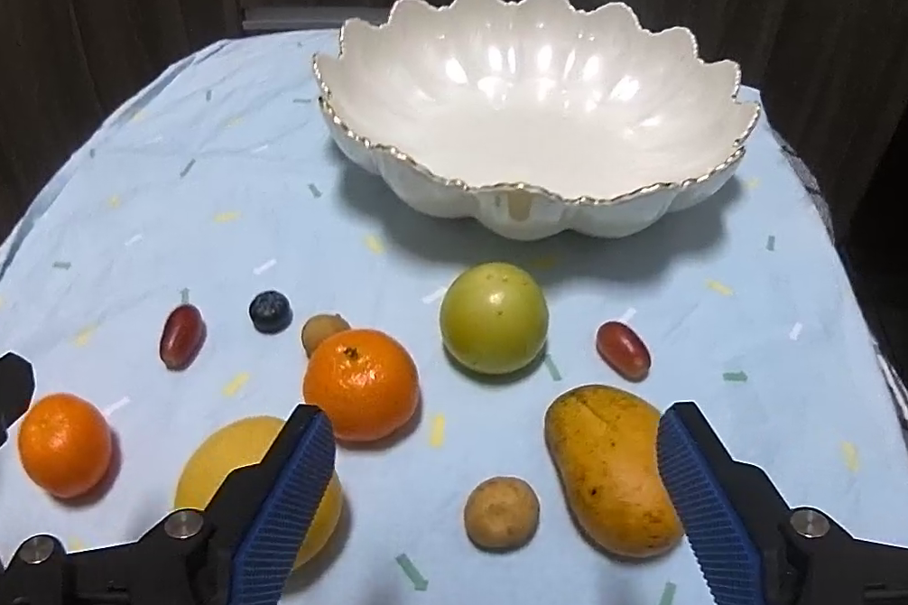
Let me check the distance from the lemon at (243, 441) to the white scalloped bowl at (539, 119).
About 321 mm, straight-line.

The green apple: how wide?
47 mm, roughly.

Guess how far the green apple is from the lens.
I'd say 229 mm.

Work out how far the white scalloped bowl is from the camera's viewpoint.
It's roughly 411 mm from the lens.

